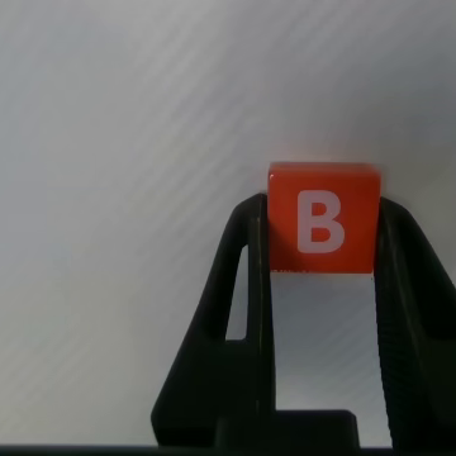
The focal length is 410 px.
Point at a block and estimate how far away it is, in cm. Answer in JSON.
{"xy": [322, 194], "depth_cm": 11.1}
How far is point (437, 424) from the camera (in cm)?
6.3
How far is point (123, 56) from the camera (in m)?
0.112
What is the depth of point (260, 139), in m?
0.119
